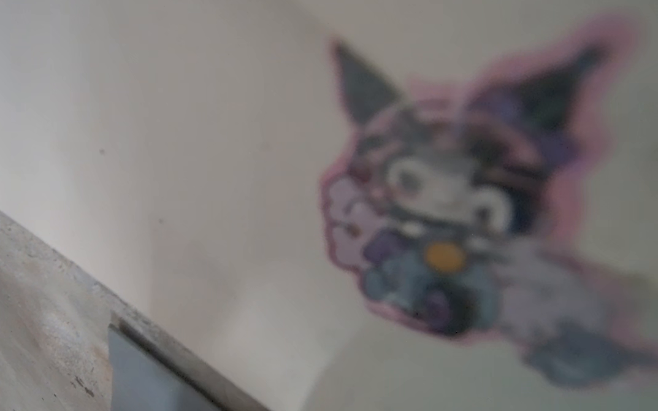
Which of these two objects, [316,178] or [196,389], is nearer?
[316,178]

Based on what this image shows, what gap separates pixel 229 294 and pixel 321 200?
0.028 meters

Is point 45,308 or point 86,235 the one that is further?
point 45,308

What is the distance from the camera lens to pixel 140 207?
6.5 centimetres

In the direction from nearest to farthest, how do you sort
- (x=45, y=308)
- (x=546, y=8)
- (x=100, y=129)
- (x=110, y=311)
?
(x=546, y=8)
(x=100, y=129)
(x=110, y=311)
(x=45, y=308)

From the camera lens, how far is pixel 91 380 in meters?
0.137

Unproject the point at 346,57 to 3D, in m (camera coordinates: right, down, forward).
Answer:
(0.001, -0.013, 0.041)

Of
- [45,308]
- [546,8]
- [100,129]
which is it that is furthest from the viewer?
[45,308]

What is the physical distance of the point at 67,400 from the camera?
0.568 feet

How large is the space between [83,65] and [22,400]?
29.9 cm

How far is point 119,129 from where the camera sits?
0.056 metres

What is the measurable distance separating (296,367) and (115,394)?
9.3 centimetres

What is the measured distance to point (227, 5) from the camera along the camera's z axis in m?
0.041

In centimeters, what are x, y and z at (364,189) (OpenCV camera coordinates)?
(0.3, -0.1, 4.7)

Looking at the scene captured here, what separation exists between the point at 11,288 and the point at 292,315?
12.4 cm

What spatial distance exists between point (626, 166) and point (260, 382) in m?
0.064

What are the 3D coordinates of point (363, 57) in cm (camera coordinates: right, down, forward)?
(0.2, -1.2, 4.0)

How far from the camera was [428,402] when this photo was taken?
0.063 metres

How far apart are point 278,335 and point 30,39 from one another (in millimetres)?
59

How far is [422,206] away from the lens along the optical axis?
1.81 inches

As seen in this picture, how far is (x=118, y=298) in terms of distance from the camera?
9.1 cm

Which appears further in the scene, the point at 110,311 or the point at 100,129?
the point at 110,311

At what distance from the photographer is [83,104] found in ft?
0.186
